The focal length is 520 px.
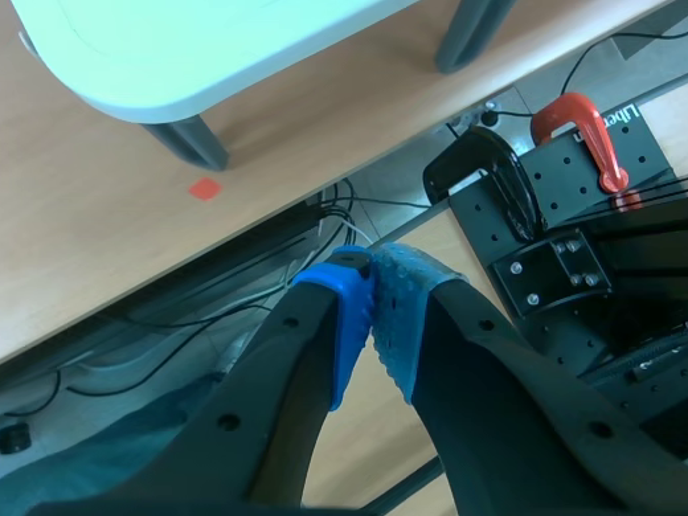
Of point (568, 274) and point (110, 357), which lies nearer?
point (568, 274)

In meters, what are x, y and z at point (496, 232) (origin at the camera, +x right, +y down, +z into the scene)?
(0.134, -0.023, 0.463)

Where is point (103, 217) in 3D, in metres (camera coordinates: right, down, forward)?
(-0.222, -0.037, 0.471)

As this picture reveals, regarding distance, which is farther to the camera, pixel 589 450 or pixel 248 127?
pixel 248 127

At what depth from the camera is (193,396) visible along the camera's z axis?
95.0 cm

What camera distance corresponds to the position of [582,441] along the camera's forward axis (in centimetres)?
6.6

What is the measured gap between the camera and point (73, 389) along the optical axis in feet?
3.67

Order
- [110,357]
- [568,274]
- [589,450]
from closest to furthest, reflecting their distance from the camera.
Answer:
[589,450], [568,274], [110,357]

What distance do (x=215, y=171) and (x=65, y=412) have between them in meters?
0.91

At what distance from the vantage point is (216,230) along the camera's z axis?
475 mm

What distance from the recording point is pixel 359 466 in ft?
1.50

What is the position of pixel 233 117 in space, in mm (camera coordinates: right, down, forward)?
(-102, -131, 477)

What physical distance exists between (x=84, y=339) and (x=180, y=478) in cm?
64.4

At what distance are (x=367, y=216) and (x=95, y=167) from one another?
702 mm

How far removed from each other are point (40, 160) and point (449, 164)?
39.7 cm

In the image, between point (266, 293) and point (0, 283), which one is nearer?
point (0, 283)

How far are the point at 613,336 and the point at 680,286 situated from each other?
0.440ft

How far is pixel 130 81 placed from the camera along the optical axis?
24.7cm

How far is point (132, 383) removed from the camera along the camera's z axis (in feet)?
3.71

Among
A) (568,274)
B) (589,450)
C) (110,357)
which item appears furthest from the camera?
(110,357)

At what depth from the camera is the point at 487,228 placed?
0.46 m

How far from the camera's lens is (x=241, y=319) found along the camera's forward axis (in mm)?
1155

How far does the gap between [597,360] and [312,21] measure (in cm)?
37.9
